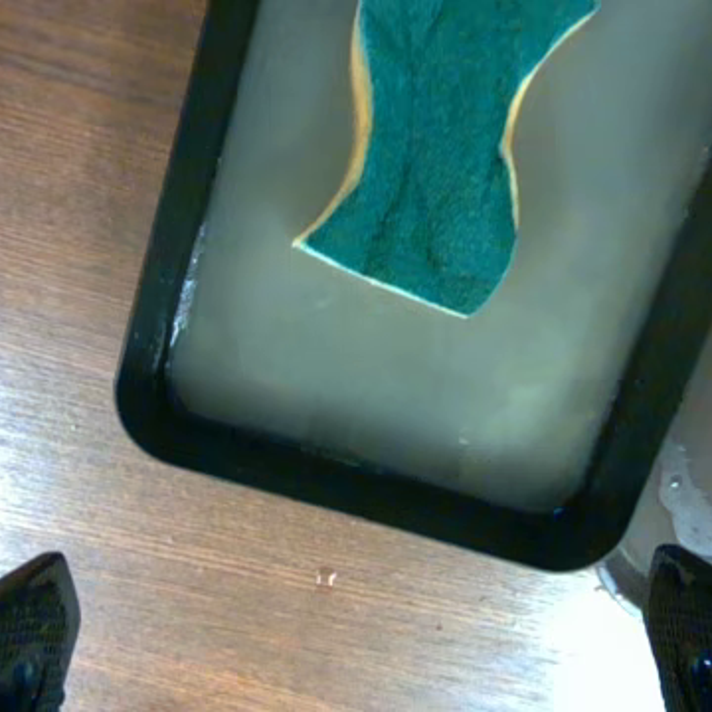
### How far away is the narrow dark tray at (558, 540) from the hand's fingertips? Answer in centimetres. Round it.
17cm away.

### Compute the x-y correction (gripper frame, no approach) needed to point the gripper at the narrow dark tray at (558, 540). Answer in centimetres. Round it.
Shift 7cm right and 10cm down.

